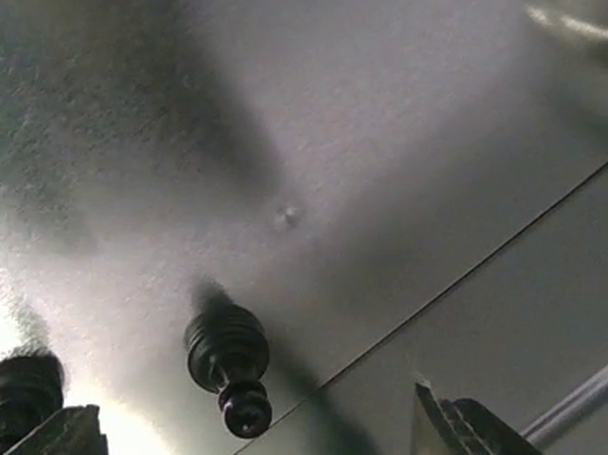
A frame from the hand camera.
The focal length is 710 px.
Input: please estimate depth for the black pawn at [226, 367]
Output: Roughly 0.130 meters
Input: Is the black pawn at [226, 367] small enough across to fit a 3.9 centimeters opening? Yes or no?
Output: Yes
